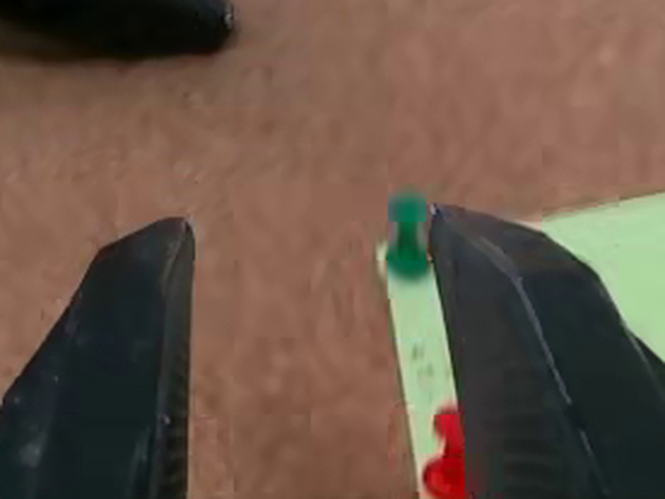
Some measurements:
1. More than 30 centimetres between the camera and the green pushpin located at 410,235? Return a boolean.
False
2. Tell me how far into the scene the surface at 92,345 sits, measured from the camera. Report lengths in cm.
7 centimetres
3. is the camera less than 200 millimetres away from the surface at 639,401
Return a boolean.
True
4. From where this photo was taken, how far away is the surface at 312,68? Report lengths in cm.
19 centimetres
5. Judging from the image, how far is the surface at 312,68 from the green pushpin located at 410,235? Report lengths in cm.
5 centimetres
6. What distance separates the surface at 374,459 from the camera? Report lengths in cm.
14 centimetres
